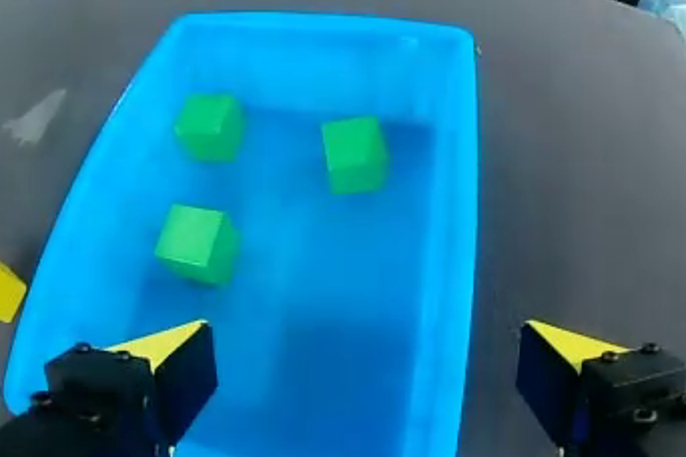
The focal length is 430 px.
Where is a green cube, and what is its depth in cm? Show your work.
Position in the image: (358, 159)
Edge pixels: (350, 118), (363, 191)
Apparent size = √((363 - 350)² + (191 - 118)²) = 74 px
Actual size ≈ 3.9 cm
Distance = focal length × actual size / apparent size = 430 × 3.9 / 74 = 22.7 cm
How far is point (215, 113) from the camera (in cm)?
22.6
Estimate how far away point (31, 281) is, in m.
0.20
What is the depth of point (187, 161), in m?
0.24
